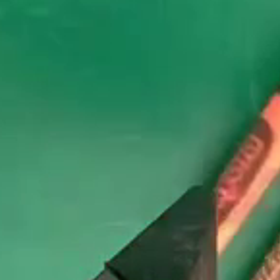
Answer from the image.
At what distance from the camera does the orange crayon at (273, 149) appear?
Somewhere near 4.8 inches.
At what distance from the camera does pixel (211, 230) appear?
Somewhere near 3.5 inches.
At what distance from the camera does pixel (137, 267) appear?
Somewhere near 3.0 inches.
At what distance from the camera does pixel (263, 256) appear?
Somewhere near 5.4 inches.
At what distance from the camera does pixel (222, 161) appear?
Somewhere near 5.1 inches.
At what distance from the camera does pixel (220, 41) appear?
Somewhere near 4.7 inches.
